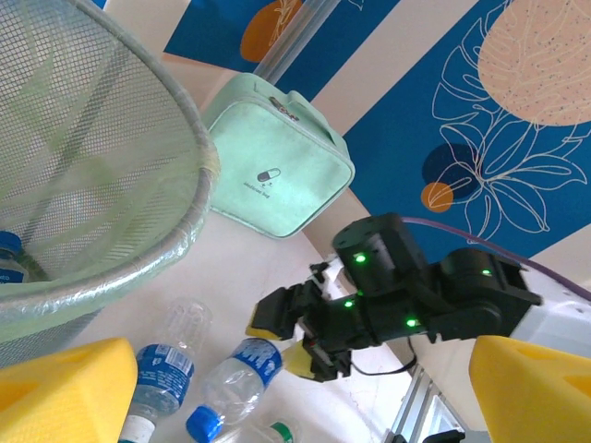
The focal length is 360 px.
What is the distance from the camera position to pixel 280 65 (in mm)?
823

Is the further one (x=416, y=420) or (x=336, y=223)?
(x=336, y=223)

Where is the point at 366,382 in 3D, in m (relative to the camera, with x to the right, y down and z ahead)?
(0.125, 0.288, 0.645)

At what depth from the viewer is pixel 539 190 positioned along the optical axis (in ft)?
2.069

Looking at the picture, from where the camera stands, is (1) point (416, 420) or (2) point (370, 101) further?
(2) point (370, 101)

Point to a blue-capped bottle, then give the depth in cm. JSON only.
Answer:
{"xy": [10, 259], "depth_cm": 36.1}

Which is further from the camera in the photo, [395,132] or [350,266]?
[395,132]

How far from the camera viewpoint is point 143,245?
0.173 m

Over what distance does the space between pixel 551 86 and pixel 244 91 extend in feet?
1.663

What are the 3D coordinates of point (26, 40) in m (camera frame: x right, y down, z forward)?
(-0.197, -0.132, 0.263)

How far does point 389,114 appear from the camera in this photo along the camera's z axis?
0.737 m

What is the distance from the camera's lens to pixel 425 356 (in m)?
0.790

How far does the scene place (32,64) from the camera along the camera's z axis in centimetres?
27.5

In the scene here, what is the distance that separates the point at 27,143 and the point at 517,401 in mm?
384

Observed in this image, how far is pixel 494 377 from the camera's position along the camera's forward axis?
84mm

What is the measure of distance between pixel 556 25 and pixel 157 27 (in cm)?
64.2

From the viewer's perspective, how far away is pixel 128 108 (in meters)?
0.284

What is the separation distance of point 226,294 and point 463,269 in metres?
0.352
